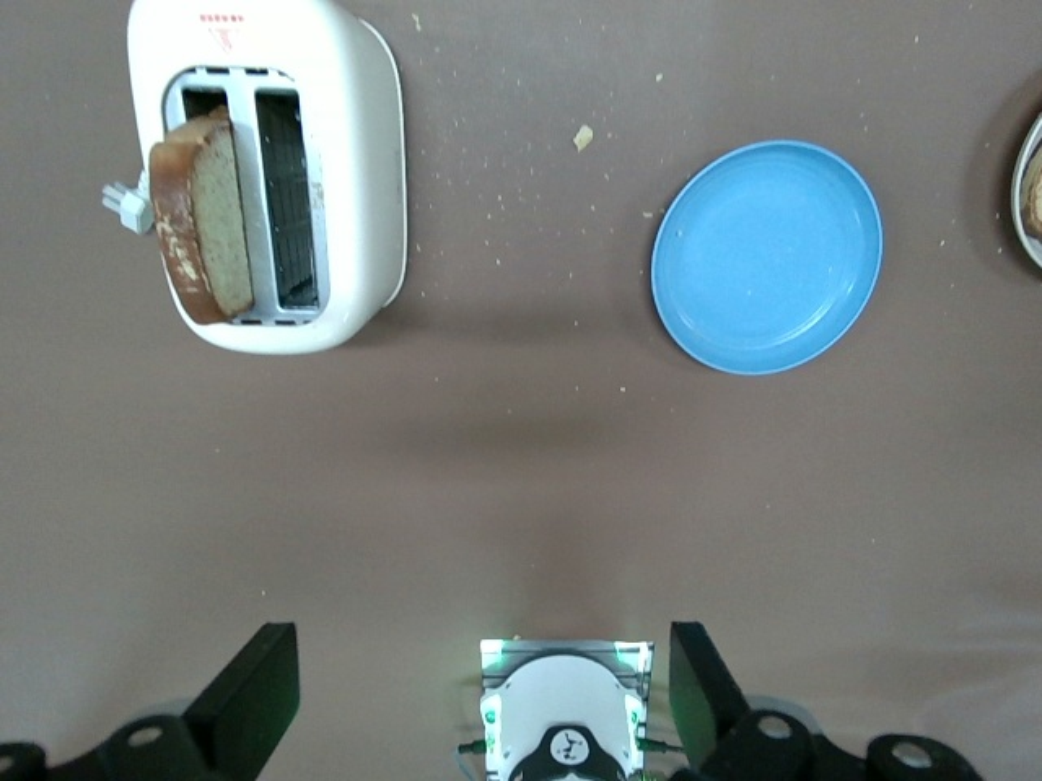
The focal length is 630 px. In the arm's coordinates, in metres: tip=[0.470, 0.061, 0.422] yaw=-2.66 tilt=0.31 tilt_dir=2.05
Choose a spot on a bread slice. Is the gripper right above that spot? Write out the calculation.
Bread slice: pixel (192, 179)
Going straight down, the gripper lands at: (513, 281)
Offset right in the image ~ -0.155 m
Offset up in the image ~ 0.103 m
Image right, in the arm's axes = (cos(yaw), sin(yaw)) = (cos(-2.66), sin(-2.66)) = (-0.886, -0.463)
Image up, in the arm's axes = (-sin(yaw), cos(yaw)) = (0.463, -0.886)
Move = offset right * image right + offset up * image up = -0.155 * (-0.886, -0.463) + 0.103 * (0.463, -0.886) = (0.185, -0.019) m
Target = tip + move = (0.470, 0.061) + (0.185, -0.019) = (0.655, 0.042) m
Length of the move = sqrt(0.185**2 + (-0.019)**2) = 0.186 m
Lined up (within 0.02 m)? 0.186 >= 0.02, so no
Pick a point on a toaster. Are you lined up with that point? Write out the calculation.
Toaster: pixel (302, 74)
Going straight down, the gripper lands at: (513, 281)
Offset right in the image ~ -0.113 m
Offset up in the image ~ 0.156 m
Image right, in the arm's axes = (cos(yaw), sin(yaw)) = (cos(-2.66), sin(-2.66)) = (-0.886, -0.463)
Image up, in the arm's axes = (-sin(yaw), cos(yaw)) = (0.463, -0.886)
Move = offset right * image right + offset up * image up = -0.113 * (-0.886, -0.463) + 0.156 * (0.463, -0.886) = (0.172, -0.086) m
Target = tip + move = (0.470, 0.061) + (0.172, -0.086) = (0.642, -0.025) m
Length of the move = sqrt(0.172**2 + (-0.086)**2) = 0.192 m
Lined up (within 0.02 m)? 0.192 >= 0.02, so no
